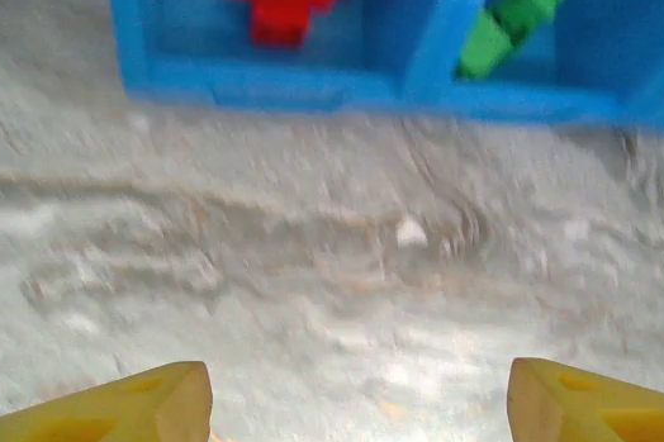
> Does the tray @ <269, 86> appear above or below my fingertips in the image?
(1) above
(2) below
1
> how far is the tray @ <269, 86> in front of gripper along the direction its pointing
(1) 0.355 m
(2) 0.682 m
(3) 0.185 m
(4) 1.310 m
3
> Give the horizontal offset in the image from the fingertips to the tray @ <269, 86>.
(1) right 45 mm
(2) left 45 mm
2
